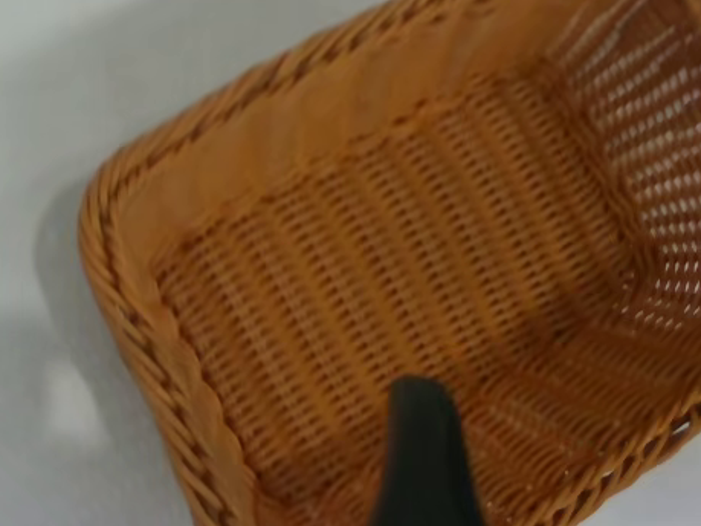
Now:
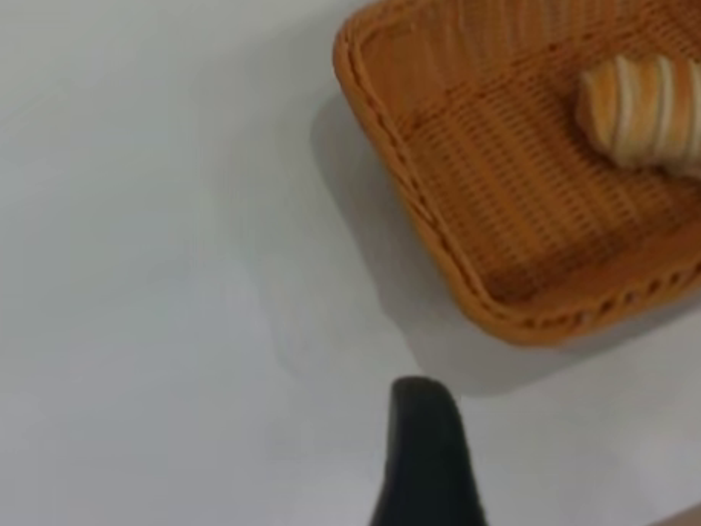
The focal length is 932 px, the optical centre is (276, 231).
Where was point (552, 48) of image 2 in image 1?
[359, 136]
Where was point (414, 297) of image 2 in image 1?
[175, 498]
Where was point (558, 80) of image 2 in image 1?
[362, 179]
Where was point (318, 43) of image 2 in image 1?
[40, 101]
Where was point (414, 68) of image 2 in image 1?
[187, 191]
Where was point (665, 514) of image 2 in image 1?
out of view
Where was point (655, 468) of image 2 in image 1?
out of view
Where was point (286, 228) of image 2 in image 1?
out of view
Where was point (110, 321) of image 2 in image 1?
out of view
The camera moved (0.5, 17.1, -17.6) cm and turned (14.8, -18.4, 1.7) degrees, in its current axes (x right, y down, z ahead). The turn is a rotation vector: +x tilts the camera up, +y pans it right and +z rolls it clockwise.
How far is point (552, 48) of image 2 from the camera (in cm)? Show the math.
In image 1: (359, 136)
Lens distortion: small
Corrected for the turn = (359, 136) rotated by (-14.8, 18.4, -1.7) degrees = (685, 375)
Disparity in y = 375 - 48 = 327 px
Pixels from centre = 375 - 231 = 144 px
Depth = (focal length × move down - pixels from centre × move ahead) / disparity = (932 × 17.1 - 144 × (-17.6)) / 327 = (15937.2 - (-2534.4)) / 327 = 18471.6 / 327 = 56.5 cm
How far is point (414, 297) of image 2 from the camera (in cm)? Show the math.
In image 1: (175, 498)
Lens distortion: small
Corrected for the turn = (175, 498) rotated by (-14.8, 18.4, -1.7) degrees = (499, 795)
Disparity in y = 795 - 297 = 498 px
Pixels from centre = 795 - 231 = 564 px
Depth = (focal length × move down - pixels from centre × move ahead) / disparity = (932 × 17.1 - 564 × (-17.6)) / 498 = (15937.2 - (-9926.4)) / 498 = 25863.6 / 498 = 51.9 cm
